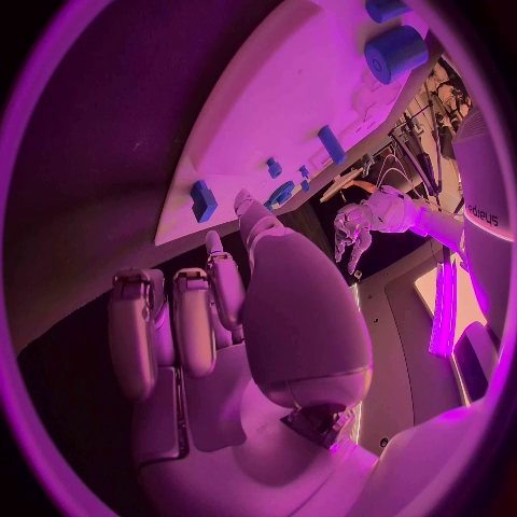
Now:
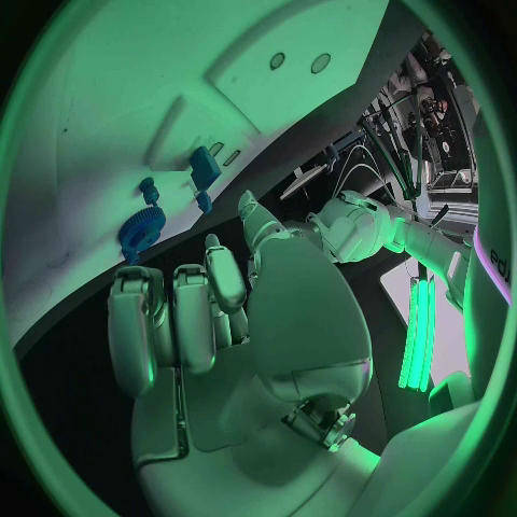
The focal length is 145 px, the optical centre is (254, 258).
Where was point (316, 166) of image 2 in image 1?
[352, 170]
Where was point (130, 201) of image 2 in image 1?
[292, 174]
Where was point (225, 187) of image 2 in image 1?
[310, 181]
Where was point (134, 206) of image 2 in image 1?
[290, 177]
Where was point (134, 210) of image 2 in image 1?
[288, 179]
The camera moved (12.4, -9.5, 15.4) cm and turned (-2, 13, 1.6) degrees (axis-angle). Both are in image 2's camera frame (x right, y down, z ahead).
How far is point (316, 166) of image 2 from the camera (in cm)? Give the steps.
Match in image 1: (352, 170)
Lens distortion: too large to triangulate
Depth ≈ 131.5 cm
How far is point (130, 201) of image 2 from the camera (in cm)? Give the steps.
Match in image 1: (292, 174)
Lens distortion: too large to triangulate
Depth ≈ 10.0 cm
